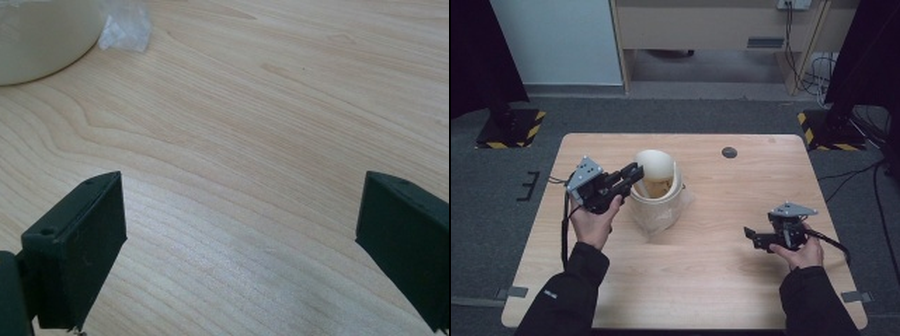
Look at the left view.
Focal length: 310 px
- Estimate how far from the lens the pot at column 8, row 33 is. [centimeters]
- 18.6 centimeters
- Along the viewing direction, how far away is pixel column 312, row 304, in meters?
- 0.132 meters
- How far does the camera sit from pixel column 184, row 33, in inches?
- 9.9 inches
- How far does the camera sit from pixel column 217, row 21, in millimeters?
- 258 millimeters
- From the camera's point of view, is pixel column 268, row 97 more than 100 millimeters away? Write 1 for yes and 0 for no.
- 1
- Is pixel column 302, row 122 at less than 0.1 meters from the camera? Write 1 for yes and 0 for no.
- 0
